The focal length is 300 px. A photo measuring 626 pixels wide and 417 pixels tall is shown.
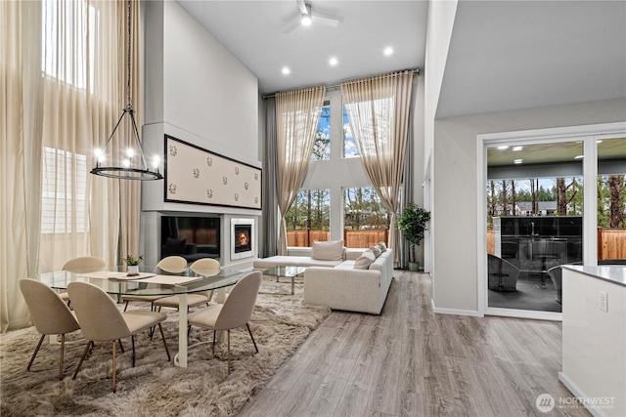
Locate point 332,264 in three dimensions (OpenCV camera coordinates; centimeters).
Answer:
(37, 109, 593)

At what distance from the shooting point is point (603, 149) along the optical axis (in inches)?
130

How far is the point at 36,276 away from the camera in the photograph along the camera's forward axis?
9.00 ft

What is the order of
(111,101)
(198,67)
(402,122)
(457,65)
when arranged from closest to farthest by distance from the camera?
(457,65) → (111,101) → (198,67) → (402,122)

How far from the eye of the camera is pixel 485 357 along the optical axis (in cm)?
255

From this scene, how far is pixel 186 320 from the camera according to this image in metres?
2.36

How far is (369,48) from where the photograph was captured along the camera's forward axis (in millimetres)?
5938

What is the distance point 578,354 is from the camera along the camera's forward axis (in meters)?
1.99

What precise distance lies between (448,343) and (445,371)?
1.93 ft

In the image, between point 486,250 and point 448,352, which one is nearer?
point 448,352

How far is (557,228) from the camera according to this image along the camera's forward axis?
3.46m

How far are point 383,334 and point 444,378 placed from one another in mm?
881

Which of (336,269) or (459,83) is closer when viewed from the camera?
(459,83)

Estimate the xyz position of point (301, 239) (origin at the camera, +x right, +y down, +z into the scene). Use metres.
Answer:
(-0.30, 0.83, 8.02)

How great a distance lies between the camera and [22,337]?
9.70ft

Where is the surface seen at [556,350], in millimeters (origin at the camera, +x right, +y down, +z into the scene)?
(2163, 1262, 2697)

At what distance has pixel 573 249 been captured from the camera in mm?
3396

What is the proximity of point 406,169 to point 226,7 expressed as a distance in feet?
15.5

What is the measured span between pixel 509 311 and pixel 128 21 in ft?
21.2

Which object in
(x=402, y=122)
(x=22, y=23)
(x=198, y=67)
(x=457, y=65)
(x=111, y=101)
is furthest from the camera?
(x=402, y=122)

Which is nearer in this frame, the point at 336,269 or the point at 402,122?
the point at 336,269

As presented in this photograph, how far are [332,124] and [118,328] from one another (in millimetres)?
6682

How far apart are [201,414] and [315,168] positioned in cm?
655
